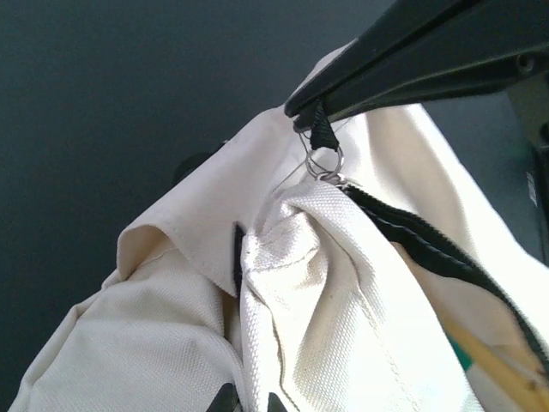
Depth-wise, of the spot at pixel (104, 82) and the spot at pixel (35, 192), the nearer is the spot at pixel (35, 192).
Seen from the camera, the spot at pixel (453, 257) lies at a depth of 0.151 meters.
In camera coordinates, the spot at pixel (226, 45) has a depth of 0.353 meters.
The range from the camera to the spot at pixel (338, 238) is 0.108 meters.
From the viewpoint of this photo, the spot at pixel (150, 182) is 0.258 meters away.
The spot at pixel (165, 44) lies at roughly 0.322 meters from the camera.
